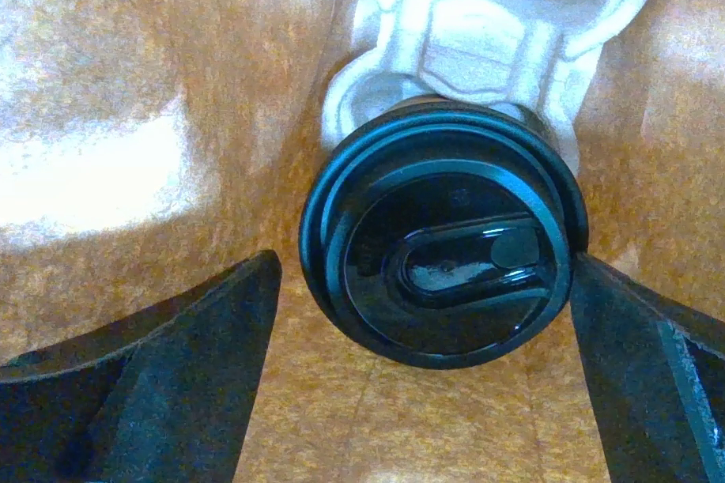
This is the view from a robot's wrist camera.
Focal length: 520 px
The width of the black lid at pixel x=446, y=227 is 7.6 cm.
